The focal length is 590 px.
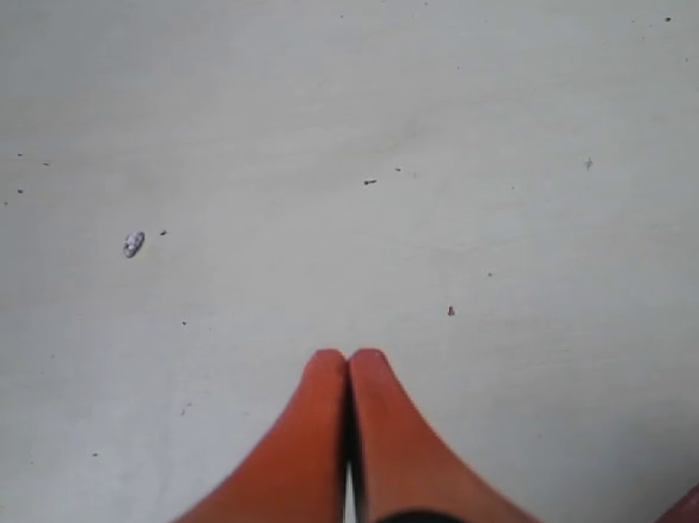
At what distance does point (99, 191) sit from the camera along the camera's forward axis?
33.4 centimetres

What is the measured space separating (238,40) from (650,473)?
33.3 cm

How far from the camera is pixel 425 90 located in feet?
1.173

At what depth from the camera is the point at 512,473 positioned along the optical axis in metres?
0.259

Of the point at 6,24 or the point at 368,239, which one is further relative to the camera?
the point at 6,24

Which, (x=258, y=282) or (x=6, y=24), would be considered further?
(x=6, y=24)

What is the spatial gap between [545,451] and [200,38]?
1.043 ft

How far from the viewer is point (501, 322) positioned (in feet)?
0.951

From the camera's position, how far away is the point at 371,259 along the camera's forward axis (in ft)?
1.015

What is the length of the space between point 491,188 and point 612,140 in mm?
76

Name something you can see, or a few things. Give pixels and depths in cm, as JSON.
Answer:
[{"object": "bare table", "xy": [318, 159], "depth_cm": 33.8}]

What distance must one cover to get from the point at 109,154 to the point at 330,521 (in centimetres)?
32.7

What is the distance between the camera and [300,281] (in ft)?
1.002

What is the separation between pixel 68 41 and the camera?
386 mm

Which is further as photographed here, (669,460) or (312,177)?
(312,177)

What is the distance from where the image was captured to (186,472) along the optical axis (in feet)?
0.878

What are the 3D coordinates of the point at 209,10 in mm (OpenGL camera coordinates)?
(-95, 171, -394)

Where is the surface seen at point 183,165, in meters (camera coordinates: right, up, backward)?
(-0.097, 0.056, -0.340)
